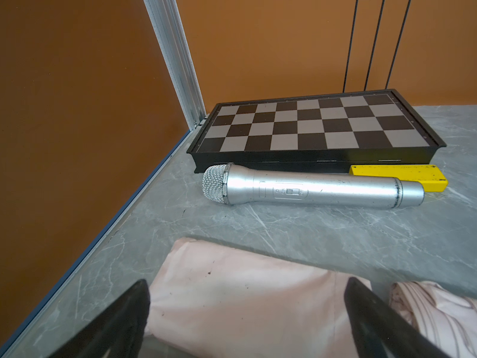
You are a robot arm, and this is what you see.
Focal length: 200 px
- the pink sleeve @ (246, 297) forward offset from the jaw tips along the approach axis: 4.0 centimetres
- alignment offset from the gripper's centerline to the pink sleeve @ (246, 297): left 0.1 centimetres; down 6.6 centimetres
